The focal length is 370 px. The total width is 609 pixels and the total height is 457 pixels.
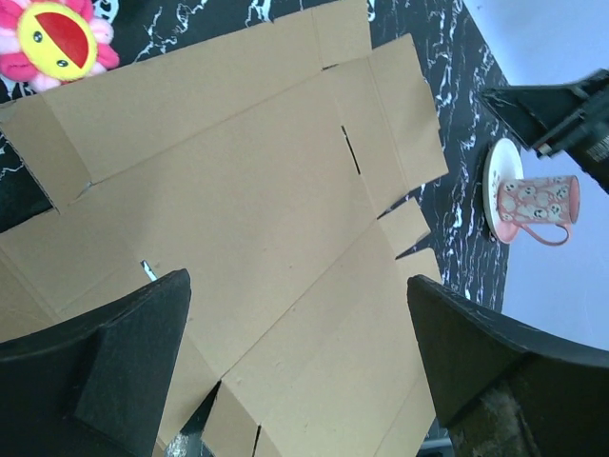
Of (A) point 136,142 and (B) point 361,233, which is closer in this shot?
(A) point 136,142

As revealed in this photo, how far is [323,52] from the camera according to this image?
385mm

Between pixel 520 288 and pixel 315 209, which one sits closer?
pixel 315 209

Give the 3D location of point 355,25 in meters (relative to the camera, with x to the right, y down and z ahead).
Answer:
(0.053, -0.220, 0.392)

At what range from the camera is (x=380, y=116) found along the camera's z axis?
1.502 ft

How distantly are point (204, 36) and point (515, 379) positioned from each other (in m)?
0.312

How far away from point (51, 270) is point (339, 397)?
30.3 centimetres

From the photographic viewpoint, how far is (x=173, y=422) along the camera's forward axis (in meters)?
0.274

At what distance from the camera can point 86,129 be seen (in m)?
0.235

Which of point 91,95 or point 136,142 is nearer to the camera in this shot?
point 91,95

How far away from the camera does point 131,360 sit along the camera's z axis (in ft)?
0.321

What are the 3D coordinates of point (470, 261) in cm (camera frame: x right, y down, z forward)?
(28.9, 5.2, 64.9)

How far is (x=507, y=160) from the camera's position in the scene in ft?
2.443

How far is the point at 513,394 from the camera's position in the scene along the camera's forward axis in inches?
2.93

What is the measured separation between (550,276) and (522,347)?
854 millimetres

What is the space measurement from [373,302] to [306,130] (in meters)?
0.216

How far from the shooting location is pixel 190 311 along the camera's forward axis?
286 mm

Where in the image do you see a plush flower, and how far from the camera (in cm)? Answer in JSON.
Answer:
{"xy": [57, 38], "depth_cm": 20.6}
